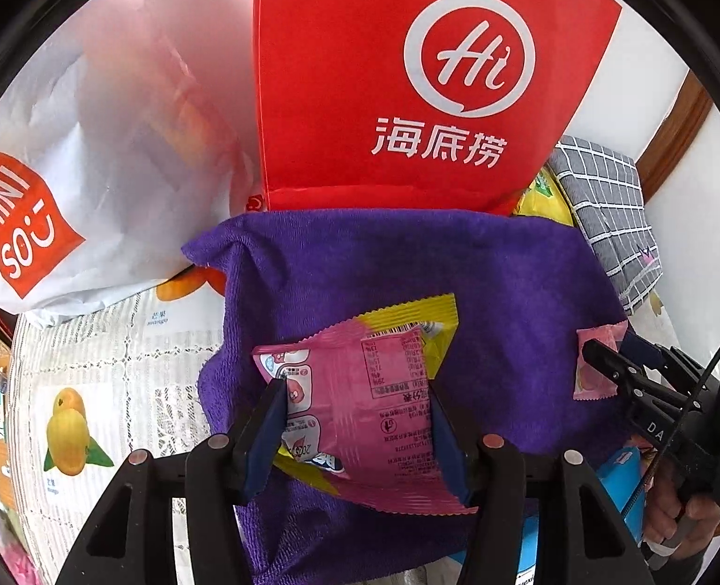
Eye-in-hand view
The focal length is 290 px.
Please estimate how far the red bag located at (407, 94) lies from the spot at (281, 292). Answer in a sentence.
The direct distance between the red bag located at (407, 94) and the spot at (281, 292) works out to 14.1 cm.
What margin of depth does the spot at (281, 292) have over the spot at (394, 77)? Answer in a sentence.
With the spot at (394, 77) set to zero depth, the spot at (281, 292) sits at 6.2 cm.
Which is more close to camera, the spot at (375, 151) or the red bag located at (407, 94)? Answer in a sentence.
Looking at the spot at (375, 151) and the red bag located at (407, 94), what sits nearer the lens is the red bag located at (407, 94).
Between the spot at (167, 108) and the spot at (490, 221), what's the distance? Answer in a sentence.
The Euclidean distance from the spot at (167, 108) to the spot at (490, 221) measures 23.6 cm.
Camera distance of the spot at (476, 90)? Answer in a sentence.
Seen from the camera, the spot at (476, 90) lies at a depth of 12.7 cm.
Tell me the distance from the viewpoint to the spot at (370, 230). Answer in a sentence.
From where the picture was taken, the spot at (370, 230) is about 19.5 cm away.
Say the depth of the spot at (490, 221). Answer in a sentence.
In camera coordinates, the spot at (490, 221) has a depth of 21.3 cm.
